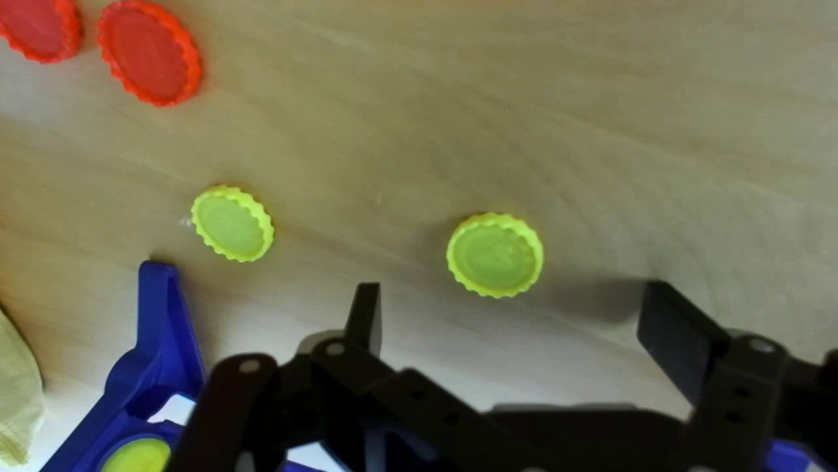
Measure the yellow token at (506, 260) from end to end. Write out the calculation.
Actual size: about 3.2 cm
Endpoints: (452, 236), (539, 275)
Size in the image = sqrt((539 - 452)^2 + (275 - 236)^2) = 95 px
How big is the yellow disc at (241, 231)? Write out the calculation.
Actual size: about 3.2 cm
Endpoints: (201, 194), (265, 253)
Size in the image = sqrt((265 - 201)^2 + (253 - 194)^2) = 87 px
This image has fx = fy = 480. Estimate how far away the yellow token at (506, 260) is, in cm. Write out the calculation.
Distance = focal length * actual size / size in the image = 480 * 3.2 / 95 = 16.2 cm
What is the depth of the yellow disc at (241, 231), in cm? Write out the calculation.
Distance = focal length * actual size / size in the image = 480 * 3.2 / 87 = 17.7 cm
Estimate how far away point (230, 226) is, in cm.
18.5
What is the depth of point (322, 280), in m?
0.197
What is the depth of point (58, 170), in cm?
19.8
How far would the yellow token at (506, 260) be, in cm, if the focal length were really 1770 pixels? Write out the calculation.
Distance = focal length * actual size / size in the image = 1770 * 3.2 / 95 = 59.6 cm
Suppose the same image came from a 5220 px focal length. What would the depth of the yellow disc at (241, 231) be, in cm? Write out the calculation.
Distance = focal length * actual size / size in the image = 5220 * 3.2 / 87 = 192.0 cm
